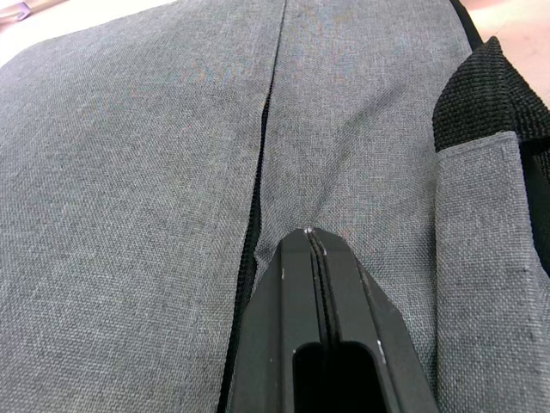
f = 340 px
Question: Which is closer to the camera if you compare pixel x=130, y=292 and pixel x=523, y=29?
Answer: Pixel x=130, y=292.

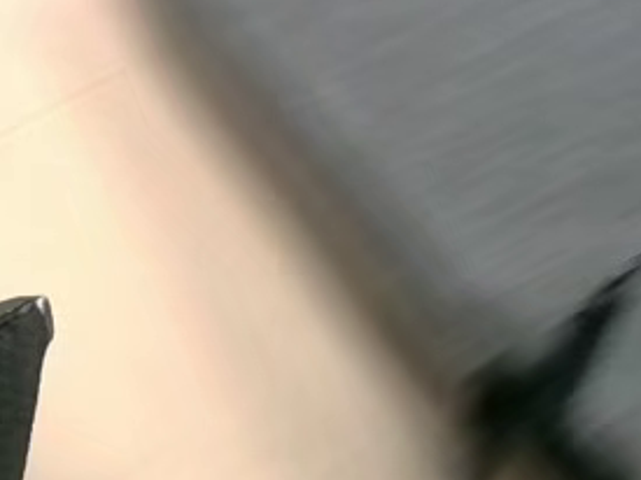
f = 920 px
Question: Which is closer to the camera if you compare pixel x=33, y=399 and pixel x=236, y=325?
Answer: Pixel x=33, y=399.

